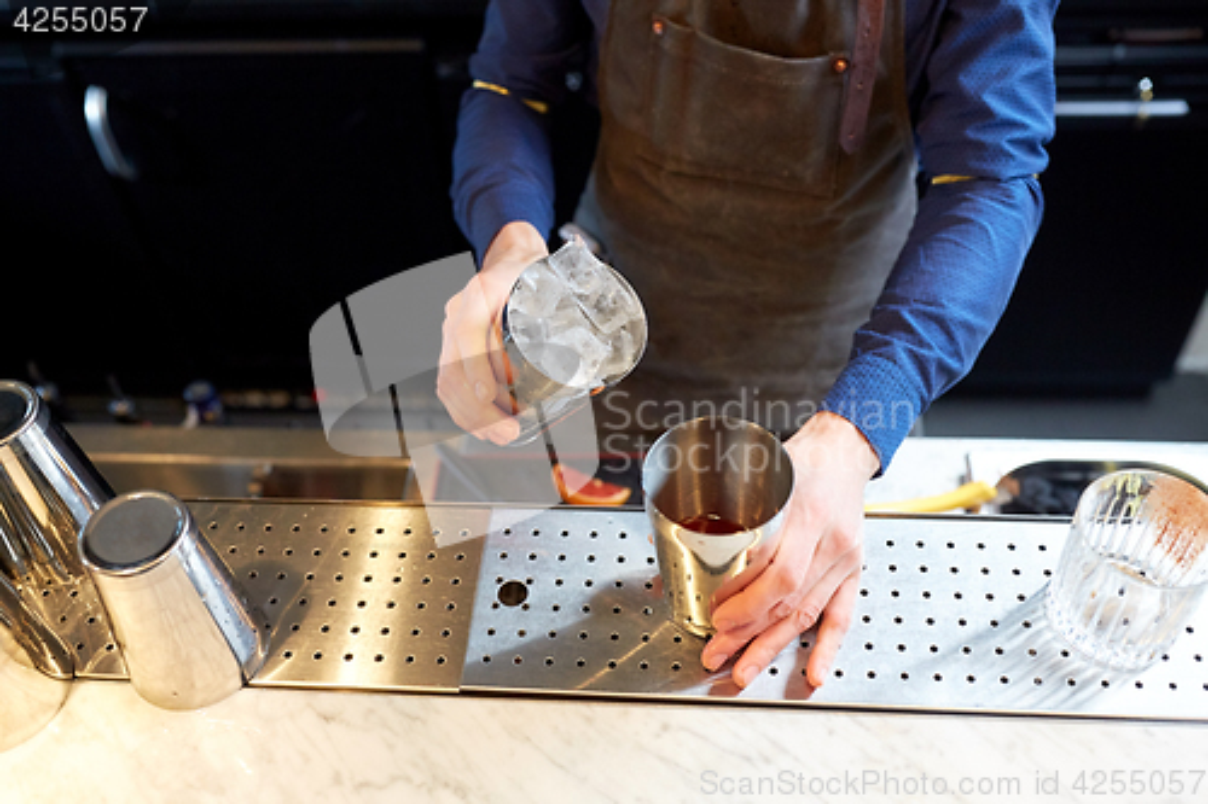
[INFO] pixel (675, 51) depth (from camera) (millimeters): 1155
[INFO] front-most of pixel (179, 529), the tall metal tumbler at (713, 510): pixel (179, 529)
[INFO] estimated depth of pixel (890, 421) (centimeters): 94.5
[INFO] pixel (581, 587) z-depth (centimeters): 90.9
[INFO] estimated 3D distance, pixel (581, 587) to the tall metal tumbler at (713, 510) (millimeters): 107
